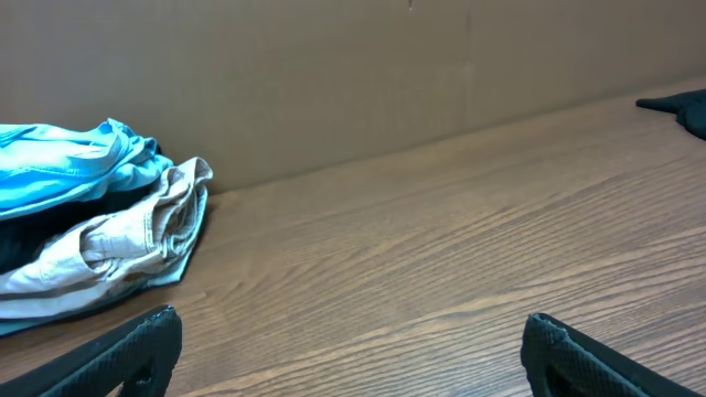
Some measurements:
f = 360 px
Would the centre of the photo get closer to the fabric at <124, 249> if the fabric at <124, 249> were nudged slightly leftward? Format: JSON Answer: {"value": "no"}
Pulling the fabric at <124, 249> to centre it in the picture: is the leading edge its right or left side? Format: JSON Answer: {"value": "right"}
